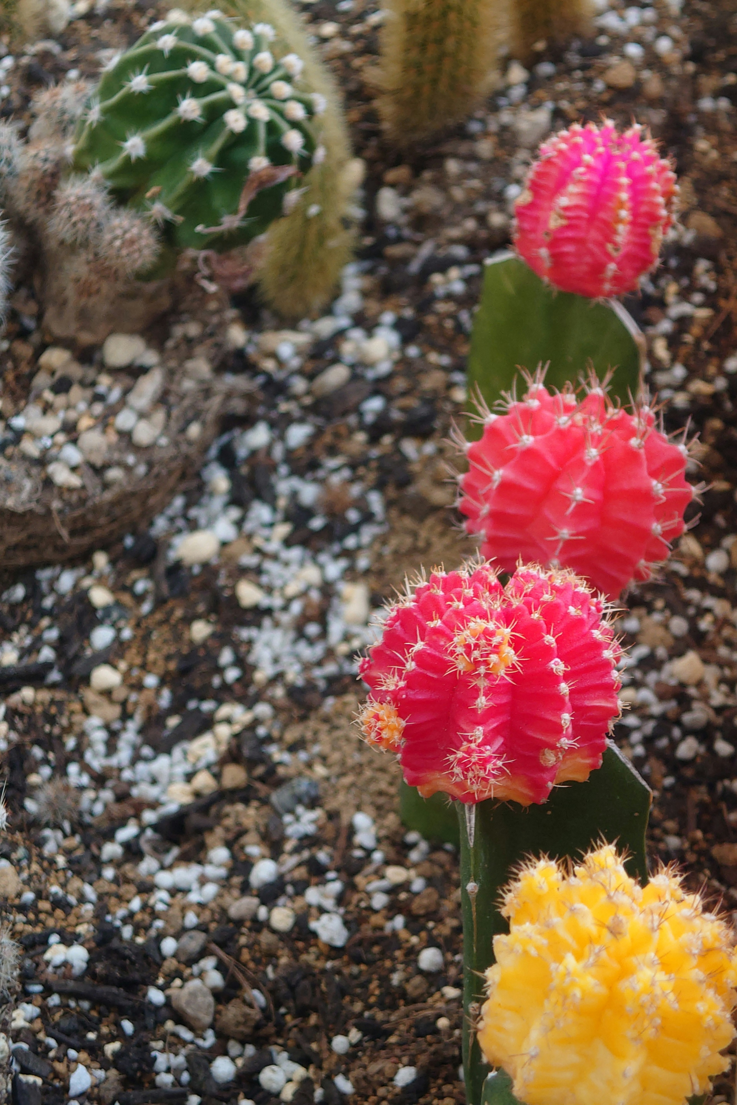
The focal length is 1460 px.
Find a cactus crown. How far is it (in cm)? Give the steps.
Location: (202, 129)
Edges: (96, 90), (306, 169)
Apparent size = √((306 - 96)² + (169 - 90)²) = 224 px
True size ≈ 5.8 cm
Depth = focal length × true size / apparent size = 1460 × 5.8 / 224 = 37.8 cm
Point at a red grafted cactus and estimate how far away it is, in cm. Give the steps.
Location: (494, 683)
Edges: (361, 714), (618, 654)
Apparent size = √((618 - 361)² + (714 - 654)²) = 264 px
True size ≈ 4.9 cm
Depth = focal length × true size / apparent size = 1460 × 4.9 / 264 = 27.1 cm
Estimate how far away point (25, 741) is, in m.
0.370
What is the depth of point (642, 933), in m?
0.255
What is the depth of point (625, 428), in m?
0.311
